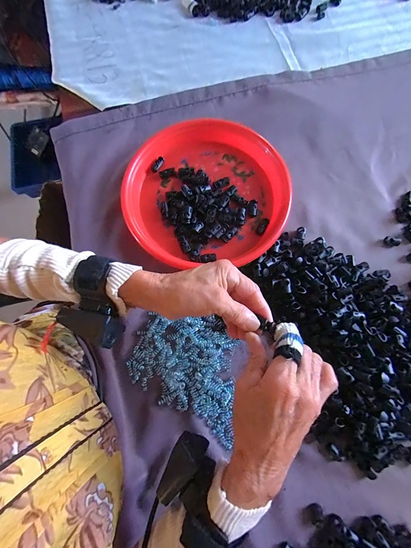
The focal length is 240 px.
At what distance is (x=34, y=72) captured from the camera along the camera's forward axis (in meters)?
0.764

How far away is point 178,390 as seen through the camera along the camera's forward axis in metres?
0.329

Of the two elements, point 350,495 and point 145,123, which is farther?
point 145,123

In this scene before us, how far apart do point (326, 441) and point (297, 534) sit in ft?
0.361

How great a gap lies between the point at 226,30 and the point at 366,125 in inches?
13.13

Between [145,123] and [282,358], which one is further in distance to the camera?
[145,123]

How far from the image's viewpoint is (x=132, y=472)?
12.06 inches

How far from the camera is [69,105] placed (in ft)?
1.497

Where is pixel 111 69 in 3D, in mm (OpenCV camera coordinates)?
(-184, -400, 476)

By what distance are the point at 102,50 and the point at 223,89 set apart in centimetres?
26.8

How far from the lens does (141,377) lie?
0.336 metres

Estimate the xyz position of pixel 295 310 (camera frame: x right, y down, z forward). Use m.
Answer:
(0.122, 0.049, 0.330)

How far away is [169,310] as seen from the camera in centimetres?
25.0

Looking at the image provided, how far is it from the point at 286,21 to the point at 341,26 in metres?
0.110

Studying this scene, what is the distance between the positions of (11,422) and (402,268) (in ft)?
1.633

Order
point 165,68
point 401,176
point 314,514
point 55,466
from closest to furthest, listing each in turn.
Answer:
point 55,466
point 314,514
point 401,176
point 165,68

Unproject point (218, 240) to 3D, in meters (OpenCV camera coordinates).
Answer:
(0.019, -0.051, 0.376)

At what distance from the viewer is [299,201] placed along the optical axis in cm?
39.7

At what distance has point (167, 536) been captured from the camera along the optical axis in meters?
0.230

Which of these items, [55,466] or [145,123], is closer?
[55,466]

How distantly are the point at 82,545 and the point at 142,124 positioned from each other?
0.544 m

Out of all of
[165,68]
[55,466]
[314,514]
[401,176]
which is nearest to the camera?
[55,466]

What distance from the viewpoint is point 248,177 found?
1.344 feet
